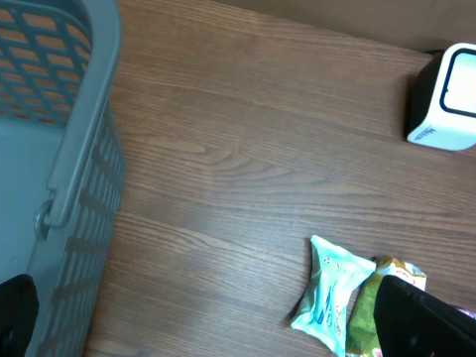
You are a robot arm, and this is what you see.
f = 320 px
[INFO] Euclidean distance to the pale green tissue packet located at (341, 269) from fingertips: 14.4in.
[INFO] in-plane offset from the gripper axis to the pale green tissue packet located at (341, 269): 7.0in right and 8.2in down.
